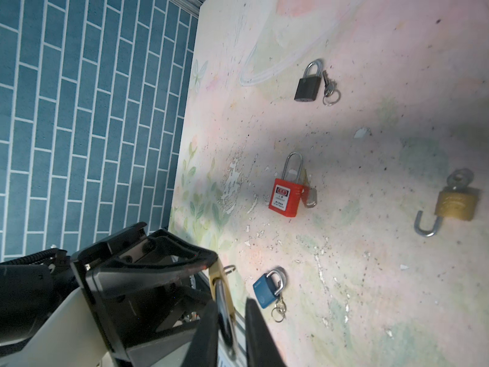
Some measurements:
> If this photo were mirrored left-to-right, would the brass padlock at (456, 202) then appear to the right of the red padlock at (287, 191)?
no
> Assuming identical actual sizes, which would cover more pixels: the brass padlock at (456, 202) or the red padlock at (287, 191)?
the brass padlock
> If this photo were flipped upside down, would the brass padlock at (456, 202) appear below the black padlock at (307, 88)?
no
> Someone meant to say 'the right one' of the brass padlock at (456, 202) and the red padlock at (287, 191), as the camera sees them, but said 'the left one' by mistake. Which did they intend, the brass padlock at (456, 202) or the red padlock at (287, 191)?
the brass padlock
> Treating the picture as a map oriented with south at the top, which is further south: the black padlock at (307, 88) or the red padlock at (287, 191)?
the black padlock
